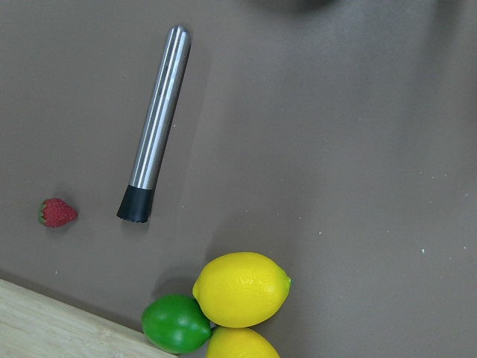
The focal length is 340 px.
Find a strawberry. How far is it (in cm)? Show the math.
Position in the image: (55, 212)
Edges: (58, 198), (58, 226)
Size in the image = 226 − 198 = 28 px
Actual size ≈ 3.0 cm
Distance from the camera = focal length × actual size / size in the image = 340 × 3.0 / 28 = 36.4 cm
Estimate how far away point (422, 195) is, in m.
0.330
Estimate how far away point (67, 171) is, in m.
0.394
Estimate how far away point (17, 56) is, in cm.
40.7
